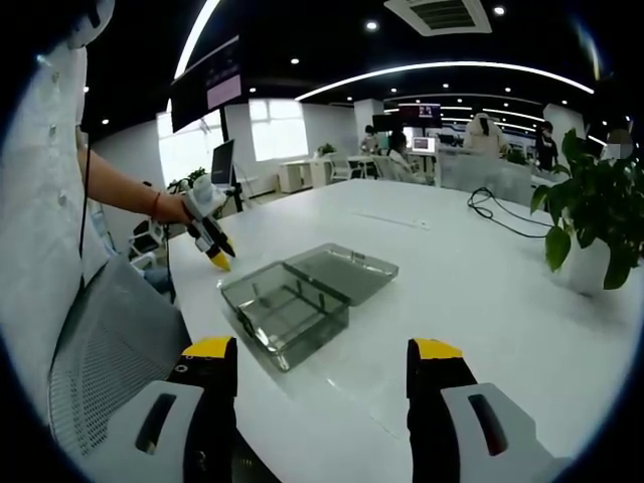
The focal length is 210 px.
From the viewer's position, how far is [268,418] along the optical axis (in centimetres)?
15.6

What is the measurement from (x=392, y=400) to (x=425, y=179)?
214.5 cm

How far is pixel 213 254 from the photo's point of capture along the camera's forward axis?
401 millimetres

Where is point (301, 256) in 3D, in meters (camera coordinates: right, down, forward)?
(-0.039, 0.019, 0.390)

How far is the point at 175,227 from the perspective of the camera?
7.444 ft

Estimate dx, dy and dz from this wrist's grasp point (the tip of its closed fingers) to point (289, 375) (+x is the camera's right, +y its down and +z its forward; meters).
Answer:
(-0.042, 0.085, 0.080)

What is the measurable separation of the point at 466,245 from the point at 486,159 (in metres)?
0.85

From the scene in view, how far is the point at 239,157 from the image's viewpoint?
15.090ft

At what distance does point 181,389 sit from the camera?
0.07 meters

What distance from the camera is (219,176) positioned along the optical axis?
0.98 meters

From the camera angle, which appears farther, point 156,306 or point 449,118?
point 449,118

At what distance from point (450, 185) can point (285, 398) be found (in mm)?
1915

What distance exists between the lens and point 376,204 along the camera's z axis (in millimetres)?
764

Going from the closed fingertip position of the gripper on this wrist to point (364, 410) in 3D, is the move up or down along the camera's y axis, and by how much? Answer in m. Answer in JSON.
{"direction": "down", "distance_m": 0.098}

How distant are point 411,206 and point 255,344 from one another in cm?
67.4

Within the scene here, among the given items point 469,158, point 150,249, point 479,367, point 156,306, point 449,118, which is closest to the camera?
point 479,367

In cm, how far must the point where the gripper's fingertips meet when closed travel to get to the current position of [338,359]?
12.0

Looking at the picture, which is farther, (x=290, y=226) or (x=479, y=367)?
(x=290, y=226)

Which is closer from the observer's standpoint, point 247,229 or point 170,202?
point 170,202

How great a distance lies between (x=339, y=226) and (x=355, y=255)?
0.23m

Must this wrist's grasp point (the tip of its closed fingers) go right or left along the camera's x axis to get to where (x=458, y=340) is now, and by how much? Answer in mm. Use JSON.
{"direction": "right", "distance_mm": 167}

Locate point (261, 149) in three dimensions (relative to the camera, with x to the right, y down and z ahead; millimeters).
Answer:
(-1575, -2462, 4889)

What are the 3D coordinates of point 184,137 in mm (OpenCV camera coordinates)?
(-3155, -2477, 3644)

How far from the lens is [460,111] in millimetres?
4459

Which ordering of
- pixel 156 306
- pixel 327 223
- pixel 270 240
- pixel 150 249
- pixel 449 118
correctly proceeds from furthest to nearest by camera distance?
pixel 449 118 > pixel 150 249 > pixel 327 223 > pixel 270 240 > pixel 156 306

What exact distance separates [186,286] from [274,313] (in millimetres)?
241

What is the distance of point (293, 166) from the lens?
16.080 ft
